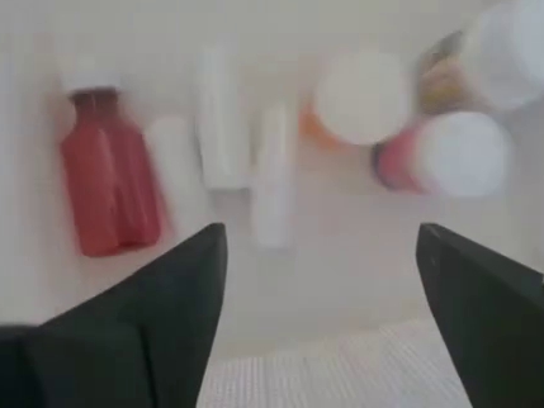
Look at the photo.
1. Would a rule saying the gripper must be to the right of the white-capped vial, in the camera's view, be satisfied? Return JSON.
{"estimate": "no"}
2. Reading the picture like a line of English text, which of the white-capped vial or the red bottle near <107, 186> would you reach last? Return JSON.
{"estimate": "the white-capped vial"}
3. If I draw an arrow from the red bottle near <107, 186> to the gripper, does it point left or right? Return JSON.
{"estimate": "right"}
